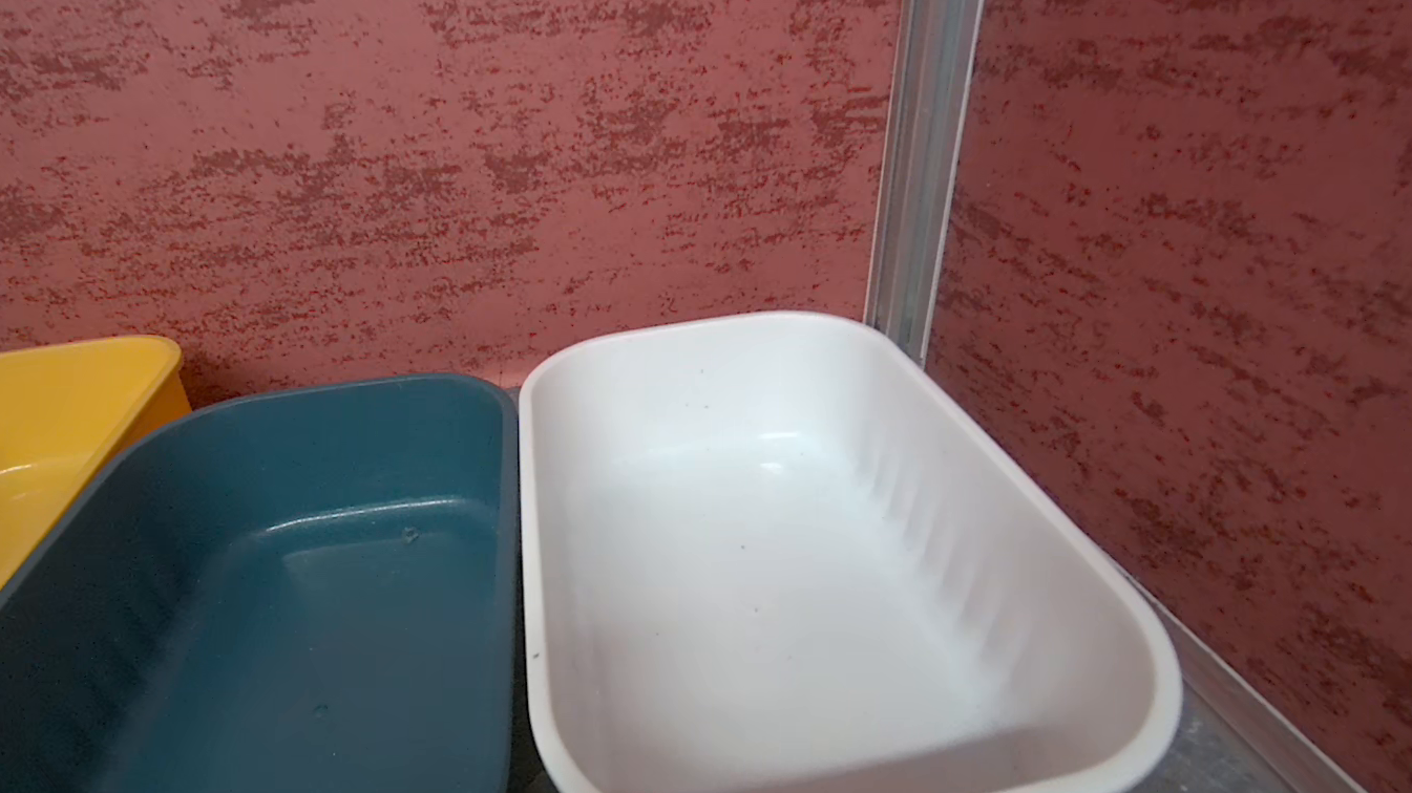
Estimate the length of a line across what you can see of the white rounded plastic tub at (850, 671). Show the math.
True size ≈ 16.3 cm
Edges: (527, 667), (1105, 557)
Size in the image = √((1105 − 527)² + (667 − 557)²) = 588 px
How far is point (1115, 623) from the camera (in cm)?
18.9
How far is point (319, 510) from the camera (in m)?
0.341
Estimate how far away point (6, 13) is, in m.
0.329
